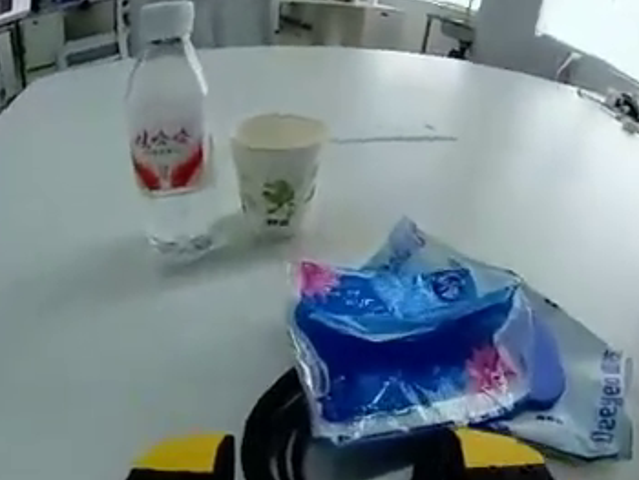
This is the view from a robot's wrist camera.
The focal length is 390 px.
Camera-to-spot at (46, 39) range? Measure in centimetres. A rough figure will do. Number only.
307
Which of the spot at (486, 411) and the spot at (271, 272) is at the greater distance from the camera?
spot at (271, 272)
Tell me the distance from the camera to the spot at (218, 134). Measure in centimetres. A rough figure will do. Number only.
44
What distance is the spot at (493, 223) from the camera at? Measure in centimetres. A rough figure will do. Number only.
35
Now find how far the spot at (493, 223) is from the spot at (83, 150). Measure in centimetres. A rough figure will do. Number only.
47
